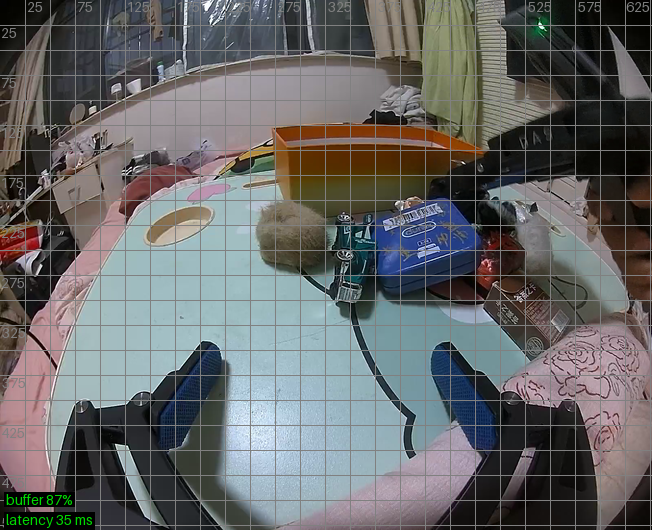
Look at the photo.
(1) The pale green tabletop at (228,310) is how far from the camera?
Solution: 138 mm.
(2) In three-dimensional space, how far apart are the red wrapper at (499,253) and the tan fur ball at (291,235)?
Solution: 139 mm.
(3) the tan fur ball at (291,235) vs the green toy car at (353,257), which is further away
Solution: The tan fur ball.
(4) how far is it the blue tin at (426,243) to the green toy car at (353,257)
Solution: 45 mm.
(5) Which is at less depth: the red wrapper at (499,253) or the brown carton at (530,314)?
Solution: The brown carton.
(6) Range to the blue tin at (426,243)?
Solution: 136 mm.
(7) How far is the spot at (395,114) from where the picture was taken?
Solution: 1154 mm.
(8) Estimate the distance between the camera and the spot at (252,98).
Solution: 1107 mm.
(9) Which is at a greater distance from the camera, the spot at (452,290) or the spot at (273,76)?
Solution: The spot at (273,76).
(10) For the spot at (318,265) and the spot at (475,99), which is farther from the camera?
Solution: The spot at (475,99).
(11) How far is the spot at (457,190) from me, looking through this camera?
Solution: 159 mm.
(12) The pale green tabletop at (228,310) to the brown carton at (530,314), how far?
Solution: 175 mm.
